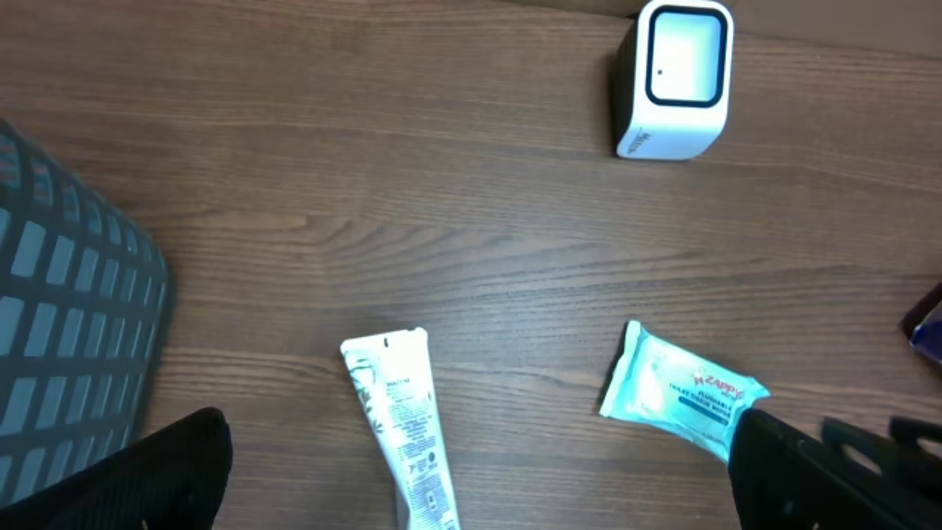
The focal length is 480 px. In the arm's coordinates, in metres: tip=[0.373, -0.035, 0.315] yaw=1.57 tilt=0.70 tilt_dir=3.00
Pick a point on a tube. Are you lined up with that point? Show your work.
Tube: pixel (384, 358)
Spot straight below the gripper: (425, 395)
Gap right in the picture ≈ -0.034 m
Gap up in the picture ≈ 0.028 m
Picture right, in the arm's axes = (cos(yaw), sin(yaw)) = (cos(1.57), sin(1.57)) = (0.001, 1.000)
Picture up, in the arm's axes = (-sin(yaw), cos(yaw)) = (-1.000, 0.001)
Move = gap right · picture right + gap up · picture up = -0.034 · (0.001, 1.000) + 0.028 · (-1.000, 0.001) = (-0.028, -0.034) m
Goal = tip + move = (0.373, -0.035) + (-0.028, -0.034) = (0.345, -0.069) m
Length of the move = √((-0.028)² + (-0.034)²) = 0.044 m
Lined up (within 0.02 m)? 0.044 ≥ 0.02, so no
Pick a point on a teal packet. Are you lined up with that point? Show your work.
Teal packet: pixel (674, 392)
Spot straight below the gripper: (425, 395)
Gap right in the picture ≈ 0.216 m
Gap up in the picture ≈ 0.003 m
Picture right, in the arm's axes = (cos(yaw), sin(yaw)) = (cos(1.57), sin(1.57)) = (0.001, 1.000)
Picture up, in the arm's axes = (-sin(yaw), cos(yaw)) = (-1.000, 0.001)
Move = gap right · picture right + gap up · picture up = 0.216 · (0.001, 1.000) + 0.003 · (-1.000, 0.001) = (-0.003, 0.216) m
Goal = tip + move = (0.373, -0.035) + (-0.003, 0.216) = (0.370, 0.181) m
Length of the move = √((-0.003)² + 0.216²) = 0.216 m
Lined up (within 0.02 m)? 0.216 ≥ 0.02, so no
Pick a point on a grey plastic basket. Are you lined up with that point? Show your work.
Grey plastic basket: pixel (86, 286)
Spot straight below the gripper: (425, 395)
Gap right in the picture ≈ -0.197 m
Gap up in the picture ≈ 0.060 m
Picture right, in the arm's axes = (cos(yaw), sin(yaw)) = (cos(1.57), sin(1.57)) = (0.001, 1.000)
Picture up, in the arm's axes = (-sin(yaw), cos(yaw)) = (-1.000, 0.001)
Move = gap right · picture right + gap up · picture up = -0.197 · (0.001, 1.000) + 0.060 · (-1.000, 0.001) = (-0.060, -0.197) m
Goal = tip + move = (0.373, -0.035) + (-0.060, -0.197) = (0.313, -0.232) m
Length of the move = √((-0.060)² + (-0.197)²) = 0.206 m
Lined up (within 0.02 m)? 0.206 ≥ 0.02, so no
